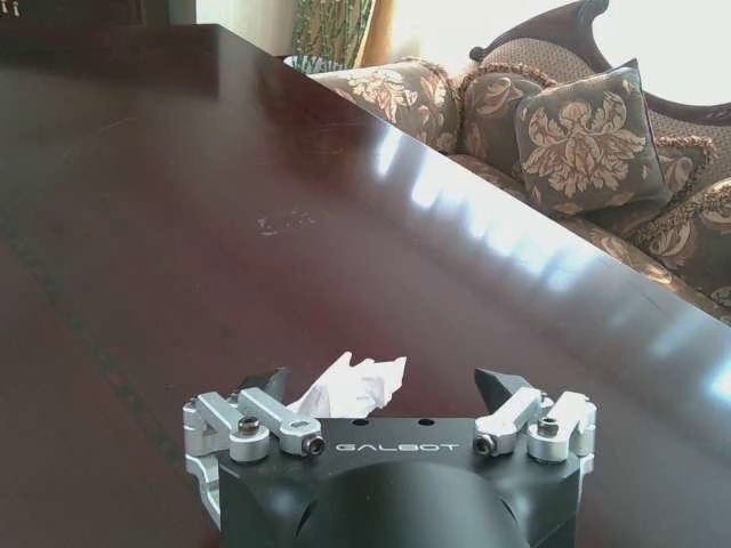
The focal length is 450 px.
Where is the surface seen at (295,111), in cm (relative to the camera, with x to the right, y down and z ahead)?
(-7.1, -18.2, 48.5)

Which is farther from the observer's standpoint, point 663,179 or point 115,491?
point 663,179

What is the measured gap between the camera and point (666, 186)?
116.3 cm

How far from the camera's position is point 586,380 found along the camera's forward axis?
11.23 inches

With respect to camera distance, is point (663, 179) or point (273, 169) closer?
point (273, 169)

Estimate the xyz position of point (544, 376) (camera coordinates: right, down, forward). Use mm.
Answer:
(116, 62, 280)

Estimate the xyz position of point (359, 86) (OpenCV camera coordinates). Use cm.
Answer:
(-0.4, -50.3, 116.6)

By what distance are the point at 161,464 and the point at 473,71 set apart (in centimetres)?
150.9

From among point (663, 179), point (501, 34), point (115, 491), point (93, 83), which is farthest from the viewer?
point (501, 34)

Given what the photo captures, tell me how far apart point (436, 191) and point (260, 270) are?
20.1 centimetres

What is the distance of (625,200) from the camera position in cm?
114.3

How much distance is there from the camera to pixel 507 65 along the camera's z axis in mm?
1350

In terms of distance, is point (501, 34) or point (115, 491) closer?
point (115, 491)

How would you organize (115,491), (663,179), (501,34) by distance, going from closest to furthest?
(115,491) < (663,179) < (501,34)

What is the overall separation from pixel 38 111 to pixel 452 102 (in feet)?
4.044

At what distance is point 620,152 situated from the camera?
1123mm

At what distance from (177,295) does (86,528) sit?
0.417 ft

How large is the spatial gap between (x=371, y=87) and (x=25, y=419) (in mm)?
1164

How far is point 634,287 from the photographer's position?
14.67 inches

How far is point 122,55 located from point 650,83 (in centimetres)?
149.2

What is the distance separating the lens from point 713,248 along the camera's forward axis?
3.576 ft

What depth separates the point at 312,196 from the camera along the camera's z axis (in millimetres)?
371

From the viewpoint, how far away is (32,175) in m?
0.314
